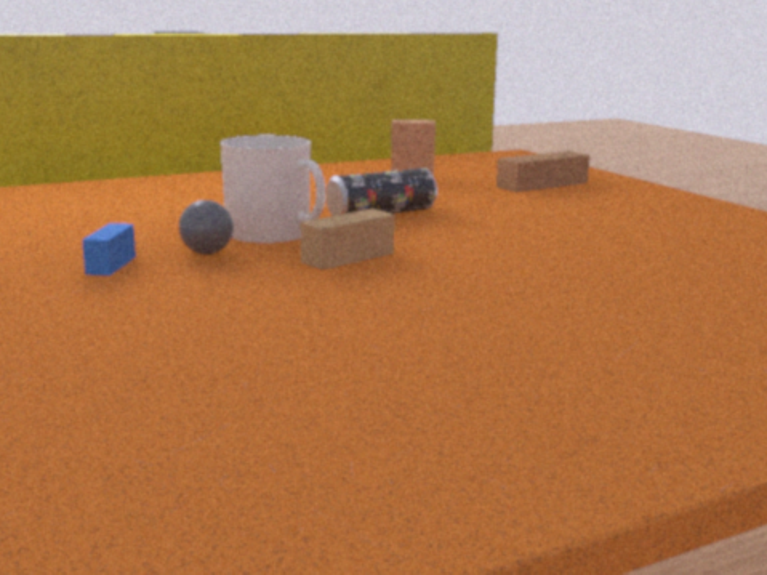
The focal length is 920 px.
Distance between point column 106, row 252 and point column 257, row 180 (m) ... 0.189 m
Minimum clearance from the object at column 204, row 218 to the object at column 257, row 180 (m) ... 0.033 m
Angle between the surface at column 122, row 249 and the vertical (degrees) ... 0°
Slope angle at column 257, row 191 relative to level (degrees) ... 89°
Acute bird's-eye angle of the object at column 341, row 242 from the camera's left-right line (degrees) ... 42°
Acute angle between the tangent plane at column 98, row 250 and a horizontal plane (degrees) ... 90°
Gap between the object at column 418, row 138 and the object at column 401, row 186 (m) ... 0.154 m
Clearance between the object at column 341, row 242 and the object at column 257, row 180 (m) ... 0.046 m
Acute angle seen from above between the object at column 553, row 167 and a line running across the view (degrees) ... 34°
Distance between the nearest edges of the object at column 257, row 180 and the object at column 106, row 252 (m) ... 0.119 m
